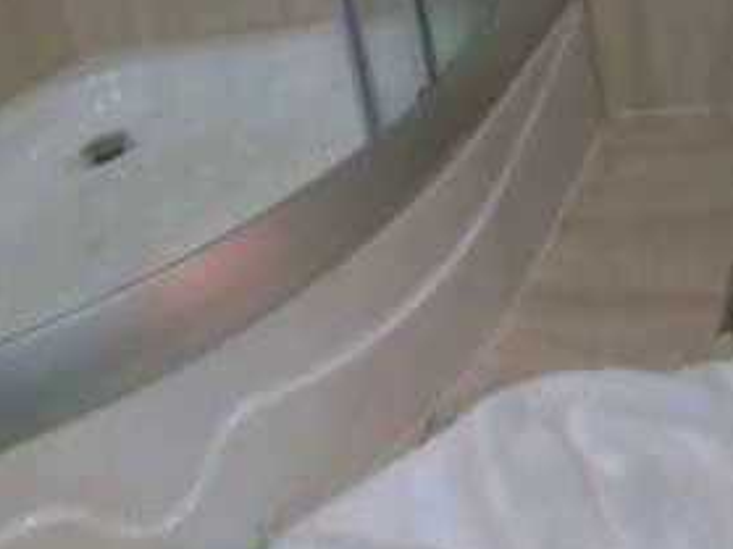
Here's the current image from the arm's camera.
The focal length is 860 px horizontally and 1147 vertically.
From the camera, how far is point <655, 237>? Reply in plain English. The picture puts point <655, 237> at a depth of 36 inches.
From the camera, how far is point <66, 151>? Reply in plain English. The picture puts point <66, 151> at a depth of 53 inches.
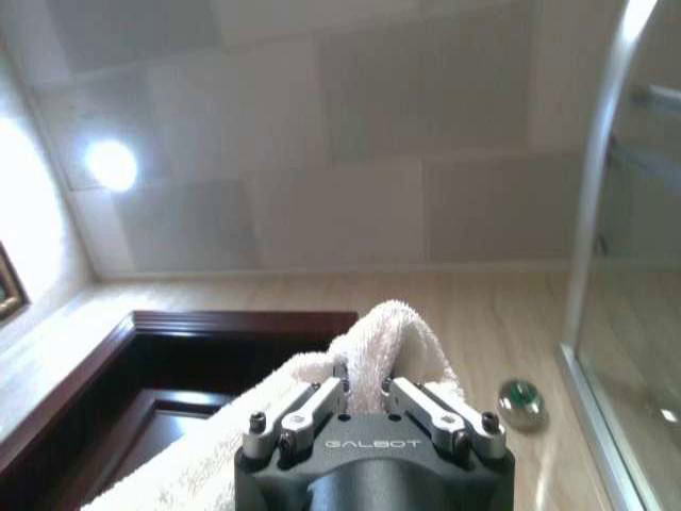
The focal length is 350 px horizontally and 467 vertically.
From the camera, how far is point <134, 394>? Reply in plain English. The picture puts point <134, 394> at a depth of 44 inches.
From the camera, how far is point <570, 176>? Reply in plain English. The picture puts point <570, 176> at a depth of 40 inches.
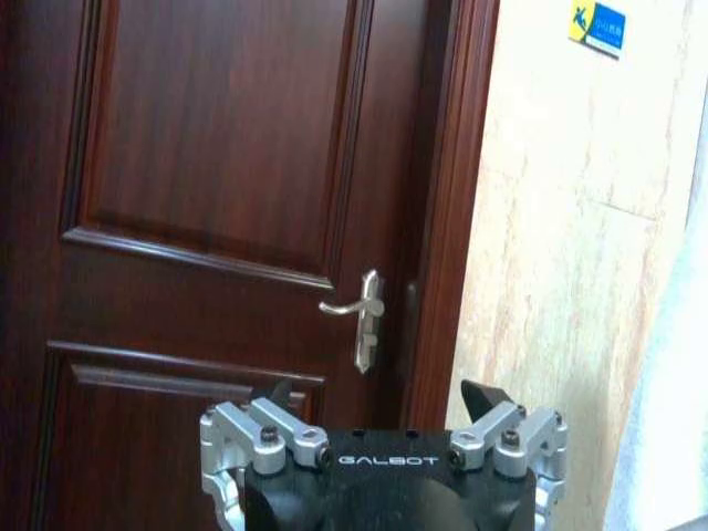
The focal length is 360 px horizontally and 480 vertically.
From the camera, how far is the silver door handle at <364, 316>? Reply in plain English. The picture puts the silver door handle at <364, 316> at a depth of 27 inches.
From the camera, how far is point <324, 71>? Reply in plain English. The picture puts point <324, 71> at a depth of 26 inches.
